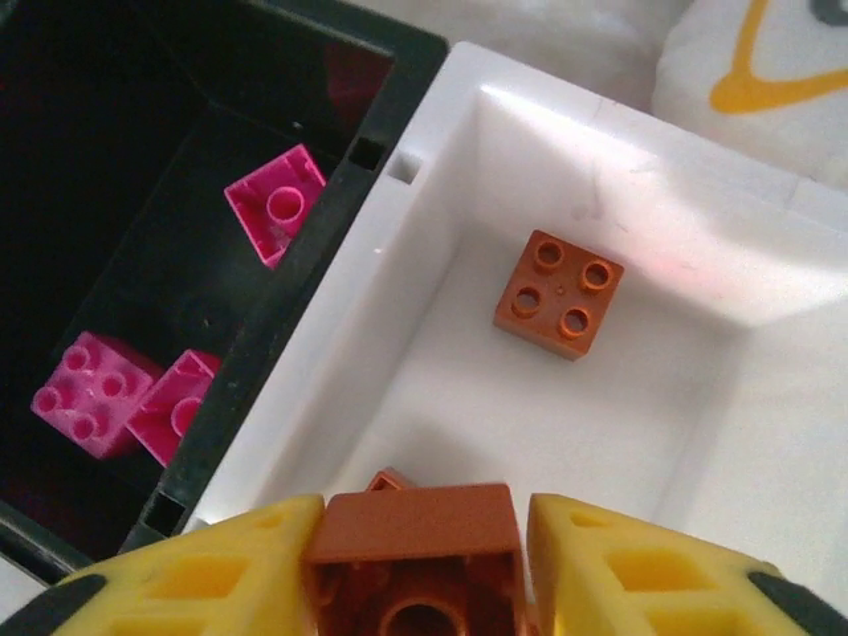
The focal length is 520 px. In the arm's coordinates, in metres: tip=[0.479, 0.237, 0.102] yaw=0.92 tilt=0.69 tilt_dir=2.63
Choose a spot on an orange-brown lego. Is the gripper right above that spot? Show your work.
Orange-brown lego: at (412, 521)
Spot straight below the gripper: (427, 520)
Gap right in the image ≈ -0.001 m
Gap up in the image ≈ 0.002 m
Image right, in the arm's axes = (cos(yaw), sin(yaw)) = (cos(0.92), sin(0.92)) = (0.606, 0.796)
Image up, in the arm's axes = (-sin(yaw), cos(yaw)) = (-0.796, 0.606)
Move = gap right · image right + gap up · image up = -0.001 · (0.606, 0.796) + 0.002 · (-0.796, 0.606) = (-0.002, 0.000) m
Goal = tip + move = (0.479, 0.237) + (-0.002, 0.000) = (0.477, 0.237) m
Distance to move = √((-0.002)² + 0.000²) = 0.002 m
Lined up (within 0.02 m)? 0.002 < 0.02, so yes
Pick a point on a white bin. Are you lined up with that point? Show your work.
White bin: at (622, 171)
Spot straight below the gripper: (427, 520)
Gap right in the image ≈ 0.045 m
Gap up in the image ≈ 0.076 m
Image right, in the arm's axes = (cos(yaw), sin(yaw)) = (cos(0.92), sin(0.92)) = (0.606, 0.796)
Image up, in the arm's axes = (-sin(yaw), cos(yaw)) = (-0.796, 0.606)
Move = gap right · image right + gap up · image up = 0.045 · (0.606, 0.796) + 0.076 · (-0.796, 0.606) = (-0.033, 0.082) m
Goal = tip + move = (0.479, 0.237) + (-0.033, 0.082) = (0.446, 0.319) m
Distance to move = √((-0.033)² + 0.082²) = 0.088 m
Lined up (within 0.02 m)? 0.088 ≥ 0.02, so no
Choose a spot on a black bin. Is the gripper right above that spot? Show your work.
Black bin: at (199, 81)
Spot straight below the gripper: (427, 520)
Gap right in the image ≈ -0.091 m
Gap up in the image ≈ 0.147 m
Image right, in the arm's axes = (cos(yaw), sin(yaw)) = (cos(0.92), sin(0.92)) = (0.606, 0.796)
Image up, in the arm's axes = (-sin(yaw), cos(yaw)) = (-0.796, 0.606)
Move = gap right · image right + gap up · image up = -0.091 · (0.606, 0.796) + 0.147 · (-0.796, 0.606) = (-0.172, 0.017) m
Goal = tip + move = (0.479, 0.237) + (-0.172, 0.017) = (0.307, 0.254) m
Distance to move = √((-0.172)² + 0.017²) = 0.173 m
Lined up (within 0.02 m)? 0.173 ≥ 0.02, so no
